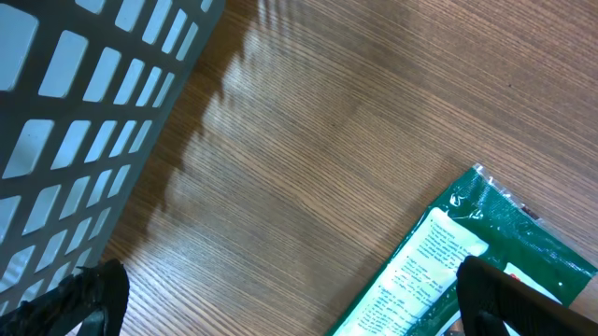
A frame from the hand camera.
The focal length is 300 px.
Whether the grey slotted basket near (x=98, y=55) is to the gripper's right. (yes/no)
no

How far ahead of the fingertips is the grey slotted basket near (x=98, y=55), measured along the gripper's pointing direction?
approx. 78 millimetres

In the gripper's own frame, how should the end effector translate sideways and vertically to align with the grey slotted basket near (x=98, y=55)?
left by 93 millimetres, then up by 58 millimetres

